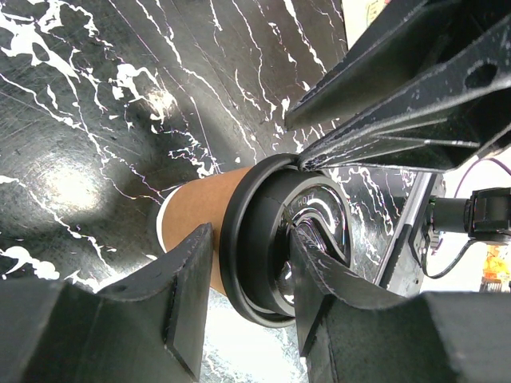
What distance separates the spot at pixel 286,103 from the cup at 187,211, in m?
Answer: ~0.17 metres
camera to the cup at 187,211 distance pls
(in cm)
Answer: ~18 centimetres
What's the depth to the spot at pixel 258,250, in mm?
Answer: ~134 millimetres
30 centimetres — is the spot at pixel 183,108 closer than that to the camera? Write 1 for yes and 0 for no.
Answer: 1
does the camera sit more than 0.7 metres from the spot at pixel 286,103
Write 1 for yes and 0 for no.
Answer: 0
